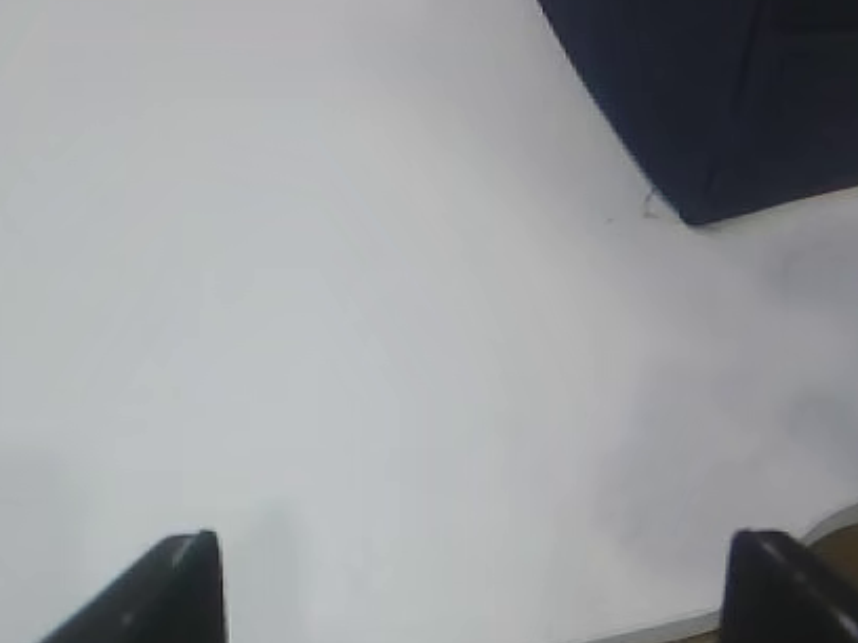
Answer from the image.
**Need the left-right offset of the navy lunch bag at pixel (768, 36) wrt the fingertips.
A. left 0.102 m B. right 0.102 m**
B

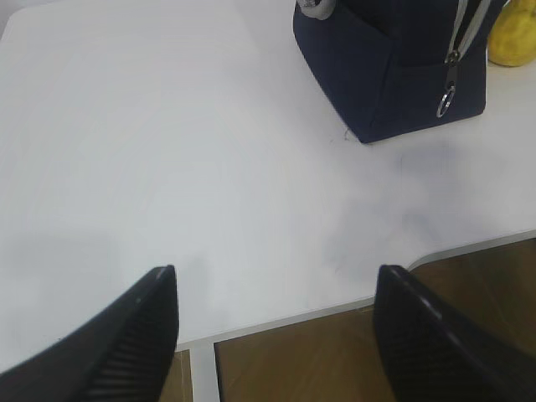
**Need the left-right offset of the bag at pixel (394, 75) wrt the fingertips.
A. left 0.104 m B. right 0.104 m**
B

